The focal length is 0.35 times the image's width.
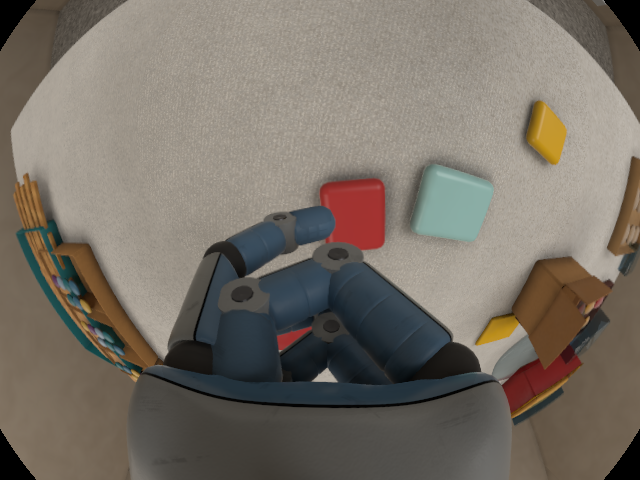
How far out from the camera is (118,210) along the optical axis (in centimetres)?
27.1

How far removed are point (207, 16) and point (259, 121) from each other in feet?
0.548

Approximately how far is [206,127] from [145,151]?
0.357 ft

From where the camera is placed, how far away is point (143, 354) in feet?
1.442

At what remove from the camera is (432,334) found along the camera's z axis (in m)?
0.043

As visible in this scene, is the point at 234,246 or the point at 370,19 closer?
the point at 234,246

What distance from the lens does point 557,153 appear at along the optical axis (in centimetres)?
18.0

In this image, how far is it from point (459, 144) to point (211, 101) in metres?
0.300

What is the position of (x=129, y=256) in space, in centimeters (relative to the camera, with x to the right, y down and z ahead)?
(-36.3, 3.1, 31.7)

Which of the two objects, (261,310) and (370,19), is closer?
(261,310)

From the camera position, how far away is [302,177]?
0.821 ft

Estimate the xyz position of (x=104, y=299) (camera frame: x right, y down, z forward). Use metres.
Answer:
(-0.508, 0.140, 0.339)

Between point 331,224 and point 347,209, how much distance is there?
0.441 ft

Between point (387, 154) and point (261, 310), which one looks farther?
point (387, 154)

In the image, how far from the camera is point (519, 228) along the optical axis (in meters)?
0.270

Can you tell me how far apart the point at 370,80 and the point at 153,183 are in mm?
311

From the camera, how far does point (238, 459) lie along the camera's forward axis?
1.8 cm

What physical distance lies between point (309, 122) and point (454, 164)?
0.182 m

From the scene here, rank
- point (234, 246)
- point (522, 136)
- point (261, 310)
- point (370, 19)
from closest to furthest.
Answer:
1. point (261, 310)
2. point (234, 246)
3. point (370, 19)
4. point (522, 136)

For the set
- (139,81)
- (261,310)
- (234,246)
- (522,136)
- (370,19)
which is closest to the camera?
(261,310)

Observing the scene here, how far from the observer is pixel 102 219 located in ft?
0.917

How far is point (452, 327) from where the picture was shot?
1.257 ft

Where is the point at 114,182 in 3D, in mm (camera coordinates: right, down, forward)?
(-334, -94, 247)
